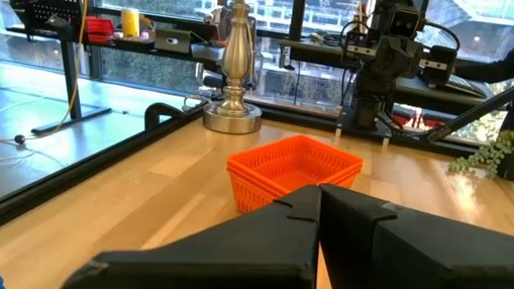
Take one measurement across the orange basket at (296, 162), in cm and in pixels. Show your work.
Real size: about 17.2 cm
Edge pixels: (232, 183), (351, 154)
Size in the image = sqrt((351 - 232)^2 + (183 - 154)^2) = 122 px
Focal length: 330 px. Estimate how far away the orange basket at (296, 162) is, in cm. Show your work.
Distance = focal length * real size / size in the image = 330 * 17.2 / 122 = 46.5 cm
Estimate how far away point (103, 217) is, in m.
0.368
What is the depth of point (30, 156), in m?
1.966
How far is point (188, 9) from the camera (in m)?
3.050
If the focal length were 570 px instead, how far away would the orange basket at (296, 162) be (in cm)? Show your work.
Distance = focal length * real size / size in the image = 570 * 17.2 / 122 = 80.4 cm
